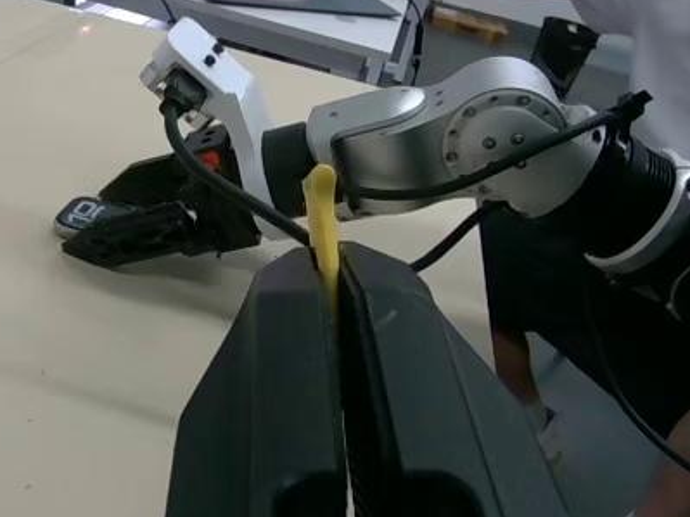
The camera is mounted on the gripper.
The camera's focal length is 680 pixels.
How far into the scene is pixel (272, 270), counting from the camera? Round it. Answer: Estimated at 0.09 metres.
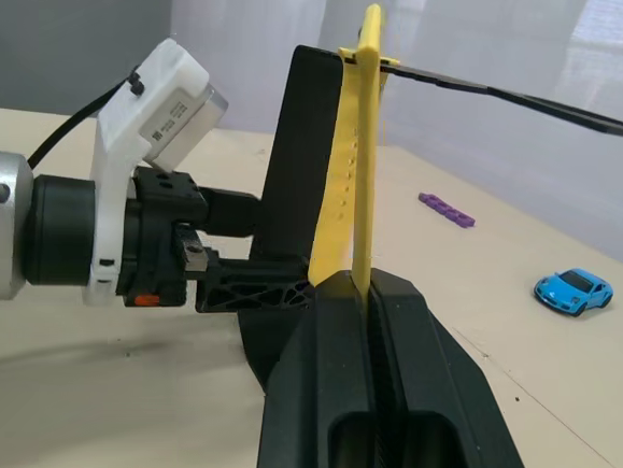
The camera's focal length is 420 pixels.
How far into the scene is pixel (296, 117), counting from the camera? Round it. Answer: Estimated at 0.19 metres.
